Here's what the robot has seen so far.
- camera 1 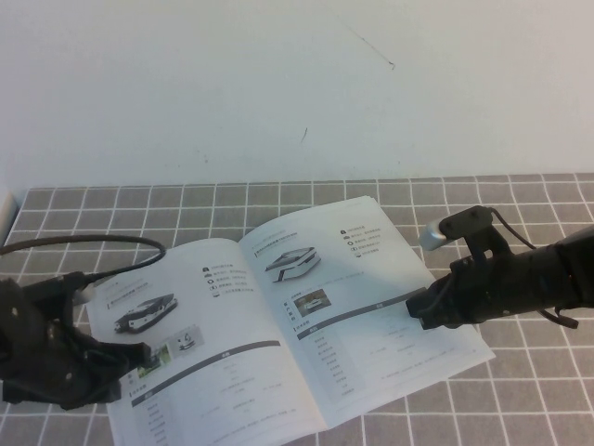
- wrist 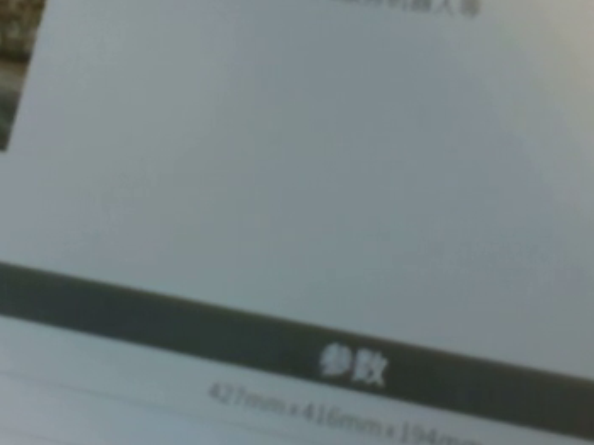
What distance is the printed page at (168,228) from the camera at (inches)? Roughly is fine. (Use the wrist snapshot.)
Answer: 6
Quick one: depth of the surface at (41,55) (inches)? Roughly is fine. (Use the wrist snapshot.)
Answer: 7
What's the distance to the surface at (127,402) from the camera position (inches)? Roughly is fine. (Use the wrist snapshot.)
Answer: 6
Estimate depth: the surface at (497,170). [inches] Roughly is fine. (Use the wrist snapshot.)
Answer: 6
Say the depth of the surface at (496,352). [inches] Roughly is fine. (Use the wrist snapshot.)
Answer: 6
